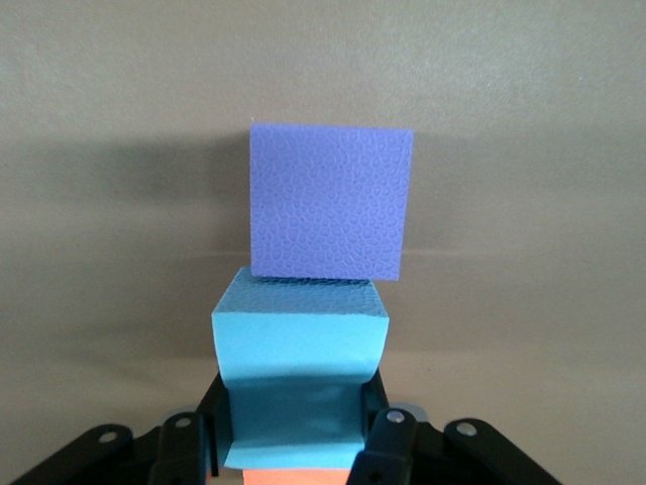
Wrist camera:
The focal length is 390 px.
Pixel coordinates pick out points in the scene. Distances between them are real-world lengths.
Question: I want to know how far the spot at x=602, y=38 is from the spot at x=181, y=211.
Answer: Approximately 22.1 cm.

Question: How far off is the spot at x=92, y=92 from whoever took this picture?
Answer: Roughly 18.6 cm.

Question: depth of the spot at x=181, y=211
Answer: 20.4 cm or so.

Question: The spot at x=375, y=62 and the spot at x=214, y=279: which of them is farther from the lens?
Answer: It would be the spot at x=214, y=279.

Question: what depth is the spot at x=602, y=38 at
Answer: Somewhere near 18.2 cm.

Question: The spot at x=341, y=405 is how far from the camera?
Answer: 14.2 cm from the camera.

